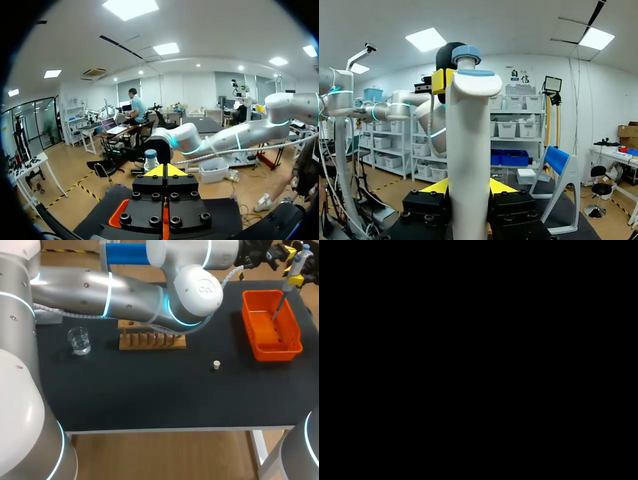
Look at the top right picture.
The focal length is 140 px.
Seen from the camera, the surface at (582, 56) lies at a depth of 224.8 cm.
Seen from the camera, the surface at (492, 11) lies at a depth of 153.0 cm.
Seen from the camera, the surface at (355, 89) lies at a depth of 383.5 cm.
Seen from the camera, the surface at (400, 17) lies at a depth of 144.1 cm.
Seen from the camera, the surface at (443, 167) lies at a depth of 252.7 cm.
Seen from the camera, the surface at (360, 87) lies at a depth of 374.1 cm.
